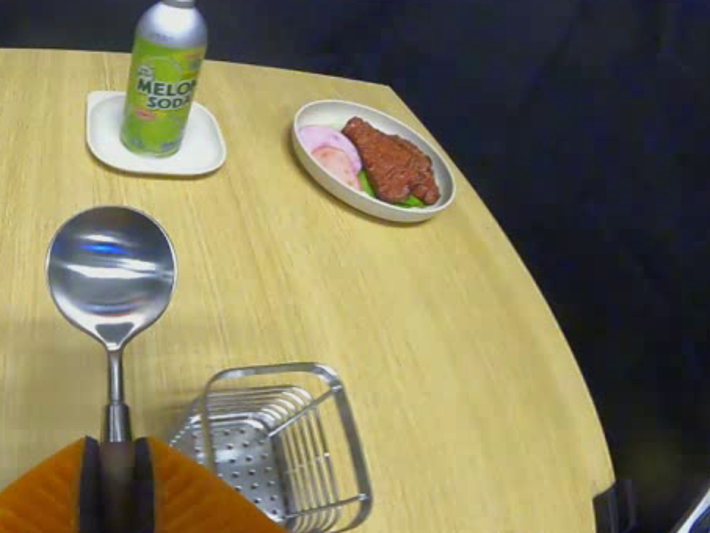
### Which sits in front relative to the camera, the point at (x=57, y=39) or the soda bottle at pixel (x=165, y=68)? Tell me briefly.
The soda bottle at pixel (x=165, y=68), I think.

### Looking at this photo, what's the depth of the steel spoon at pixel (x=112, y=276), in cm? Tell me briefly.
I'd estimate 16 cm.

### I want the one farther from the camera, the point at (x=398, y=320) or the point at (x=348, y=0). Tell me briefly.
The point at (x=348, y=0) lies farther out.

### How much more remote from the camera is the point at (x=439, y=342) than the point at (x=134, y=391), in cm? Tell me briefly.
Estimated 14 cm.

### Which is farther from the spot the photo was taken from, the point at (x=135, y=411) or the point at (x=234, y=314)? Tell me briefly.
The point at (x=234, y=314).

